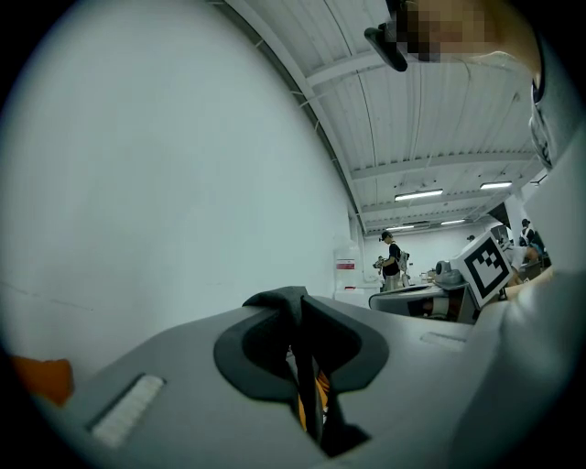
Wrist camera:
Q: Tell me how far into the scene the point at x=393, y=135 sits, measured from the camera.
A: About 1.48 m
Q: Tell me how far into the scene the point at x=198, y=184 sits, measured from the camera.
A: About 0.34 m
Q: Tell me how far into the scene the point at x=261, y=229 sits, measured from the camera.
A: About 0.56 m
Q: Tell me how far into the scene the point at x=341, y=289 sits, measured from the camera.
A: About 1.26 m
Q: Tell me how far into the scene the point at x=382, y=249 sits, measured from the camera.
A: About 4.98 m
Q: Tell me how far into the scene the point at x=352, y=132 sits, measured from the camera.
A: About 1.58 m
Q: Taking 2.9 m as the threshold, is the point at x=368, y=207 beyond it from the camera? Reply YES or NO.
A: YES
